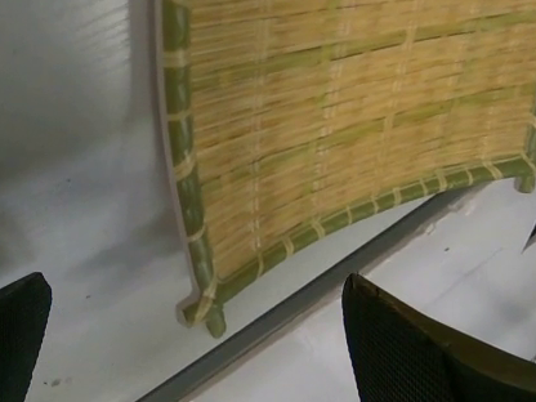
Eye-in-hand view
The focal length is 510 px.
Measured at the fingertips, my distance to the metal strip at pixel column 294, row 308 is 0.120 metres.
